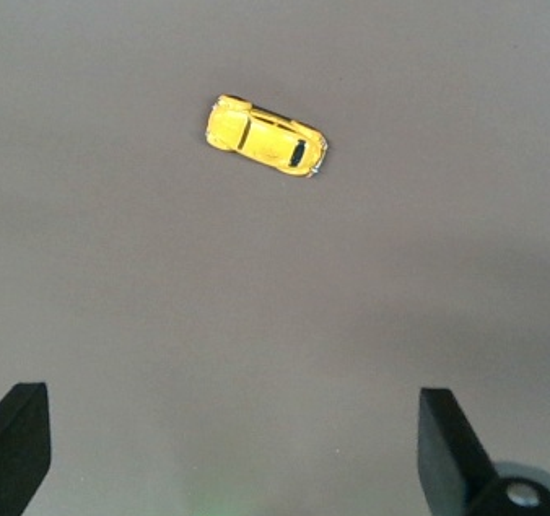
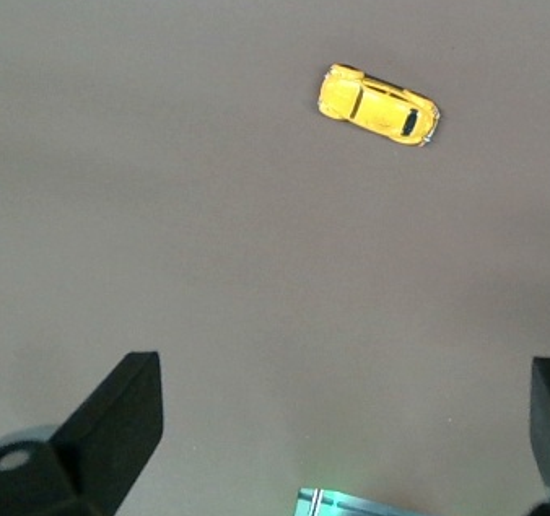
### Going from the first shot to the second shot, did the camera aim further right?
No.

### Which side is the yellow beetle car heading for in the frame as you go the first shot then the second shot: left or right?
Right.

